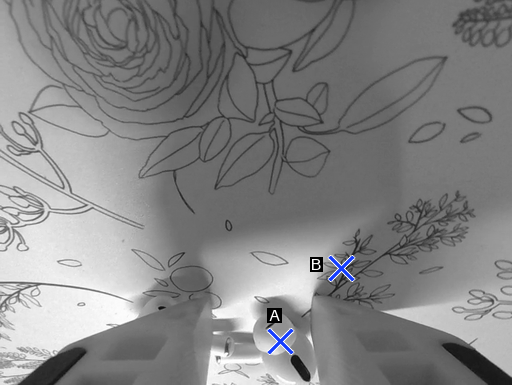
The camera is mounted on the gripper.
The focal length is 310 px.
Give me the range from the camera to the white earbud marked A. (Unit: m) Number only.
0.089

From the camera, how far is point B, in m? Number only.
0.083

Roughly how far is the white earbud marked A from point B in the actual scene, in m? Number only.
0.028

